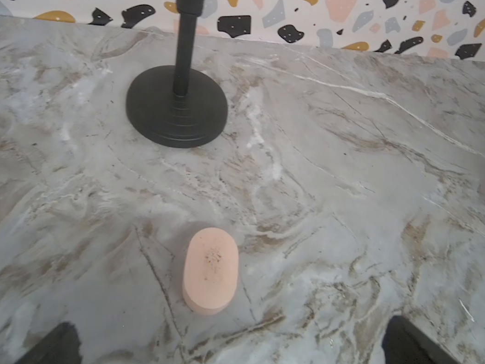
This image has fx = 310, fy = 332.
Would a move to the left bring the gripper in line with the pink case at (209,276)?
yes
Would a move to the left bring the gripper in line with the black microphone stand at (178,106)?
yes
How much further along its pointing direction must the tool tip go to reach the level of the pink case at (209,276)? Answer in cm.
10.7 cm
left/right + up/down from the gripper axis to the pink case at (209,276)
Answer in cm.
left 1.2 cm / down 8.3 cm
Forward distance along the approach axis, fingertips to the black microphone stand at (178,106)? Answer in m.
0.267 m
